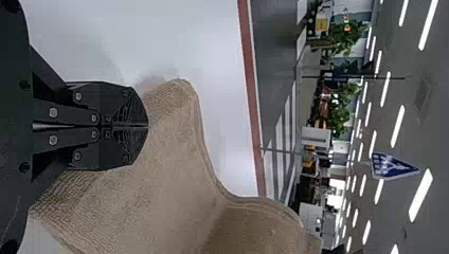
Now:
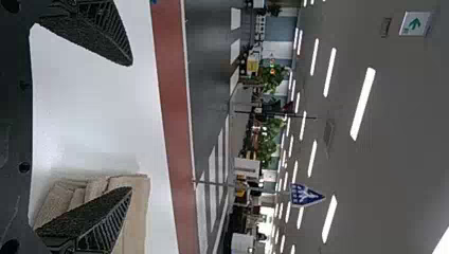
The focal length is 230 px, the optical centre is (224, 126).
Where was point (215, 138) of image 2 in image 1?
[282, 106]
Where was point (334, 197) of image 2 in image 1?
[428, 171]
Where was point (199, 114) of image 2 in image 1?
[265, 80]
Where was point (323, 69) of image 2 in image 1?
[419, 16]
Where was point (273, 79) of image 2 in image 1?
[348, 38]
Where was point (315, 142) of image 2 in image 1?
[401, 107]
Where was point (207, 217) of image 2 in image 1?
[274, 186]
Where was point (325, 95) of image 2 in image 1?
[421, 48]
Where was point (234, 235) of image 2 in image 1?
[302, 204]
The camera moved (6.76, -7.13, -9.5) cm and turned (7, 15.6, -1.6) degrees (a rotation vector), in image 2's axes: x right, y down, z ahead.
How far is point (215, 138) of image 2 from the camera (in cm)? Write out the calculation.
Match in image 1: (282, 106)
Lens distortion: small
With the camera's turn undone = (282, 106) rotated by (-7, -15.6, 1.6) degrees = (218, 135)
Shift in x = 218 - 215 = 3 px, too small to triangulate
Depth ≈ 524.7 cm
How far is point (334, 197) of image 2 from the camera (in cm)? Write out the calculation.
Match in image 1: (428, 171)
Lens distortion: small
With the camera's turn undone = (428, 171) rotated by (-7, -15.6, 1.6) degrees = (339, 195)
Shift in x = 339 - 334 = 5 px, too small to triangulate
Depth ≈ 484.7 cm
